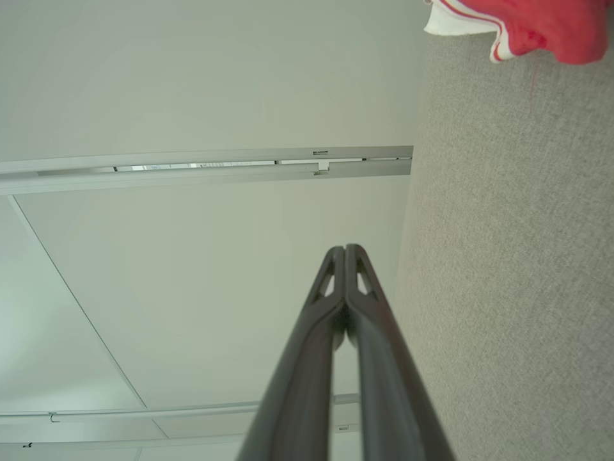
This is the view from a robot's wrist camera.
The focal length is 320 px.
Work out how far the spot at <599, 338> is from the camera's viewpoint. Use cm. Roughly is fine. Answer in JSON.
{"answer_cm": 13}
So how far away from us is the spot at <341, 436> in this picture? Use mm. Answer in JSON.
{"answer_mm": 1194}
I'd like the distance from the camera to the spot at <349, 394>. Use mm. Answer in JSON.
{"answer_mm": 1296}
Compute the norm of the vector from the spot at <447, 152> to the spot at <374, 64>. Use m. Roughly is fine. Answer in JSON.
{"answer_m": 0.45}
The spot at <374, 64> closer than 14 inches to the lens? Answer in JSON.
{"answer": false}
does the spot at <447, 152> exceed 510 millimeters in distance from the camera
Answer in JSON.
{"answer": false}
